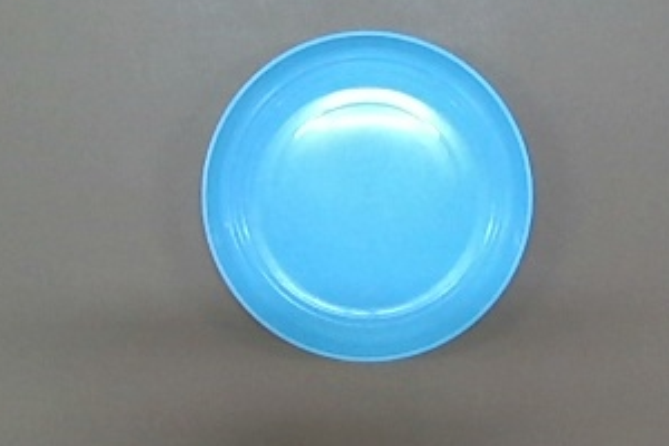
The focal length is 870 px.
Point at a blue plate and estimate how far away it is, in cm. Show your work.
Position in the image: (369, 197)
Edge pixels: (367, 32), (367, 360)
Size in the image = 360 − 32 = 328 px
True size ≈ 19.7 cm
Distance = focal length × true size ÷ size in the image = 870 × 19.7 ÷ 328 = 52.3 cm
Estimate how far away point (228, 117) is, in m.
0.51
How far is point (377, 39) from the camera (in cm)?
50.5
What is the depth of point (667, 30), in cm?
52.9
